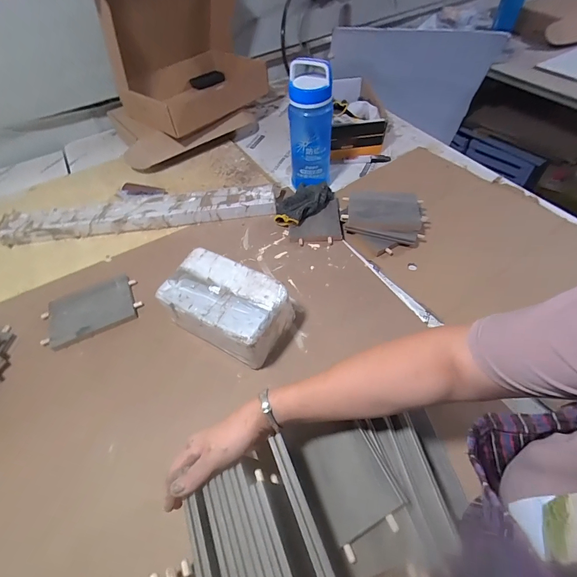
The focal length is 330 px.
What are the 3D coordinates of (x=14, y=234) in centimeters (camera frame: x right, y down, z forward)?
(-65.1, -13.0, 76.4)

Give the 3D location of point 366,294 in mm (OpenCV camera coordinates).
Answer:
(155, 11, 652)

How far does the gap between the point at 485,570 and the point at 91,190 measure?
112.3cm

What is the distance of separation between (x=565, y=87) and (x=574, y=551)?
159.1 cm

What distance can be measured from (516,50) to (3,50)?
5.794 feet

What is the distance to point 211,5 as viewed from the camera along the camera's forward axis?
3.379 ft

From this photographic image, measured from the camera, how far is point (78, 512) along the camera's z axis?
0.452m

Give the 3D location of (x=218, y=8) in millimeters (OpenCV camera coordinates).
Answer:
(-228, -912, 1044)

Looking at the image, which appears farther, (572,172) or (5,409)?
(572,172)

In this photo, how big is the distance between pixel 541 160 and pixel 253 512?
5.852ft

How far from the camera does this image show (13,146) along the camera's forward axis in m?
1.021

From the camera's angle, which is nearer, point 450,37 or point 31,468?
point 31,468

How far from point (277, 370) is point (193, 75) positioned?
1.077 m

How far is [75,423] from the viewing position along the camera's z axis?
1.716 ft

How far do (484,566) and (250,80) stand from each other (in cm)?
134.8

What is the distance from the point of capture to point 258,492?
355 mm

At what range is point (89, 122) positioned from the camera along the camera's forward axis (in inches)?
42.18

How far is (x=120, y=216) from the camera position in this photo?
77.9cm

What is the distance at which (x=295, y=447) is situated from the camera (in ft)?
1.434

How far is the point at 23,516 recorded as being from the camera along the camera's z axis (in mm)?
450

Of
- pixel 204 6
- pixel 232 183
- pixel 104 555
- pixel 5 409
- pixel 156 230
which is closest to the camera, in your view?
pixel 104 555

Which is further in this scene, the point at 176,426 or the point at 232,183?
the point at 232,183

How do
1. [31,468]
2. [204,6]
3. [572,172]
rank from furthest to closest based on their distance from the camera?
[572,172]
[204,6]
[31,468]
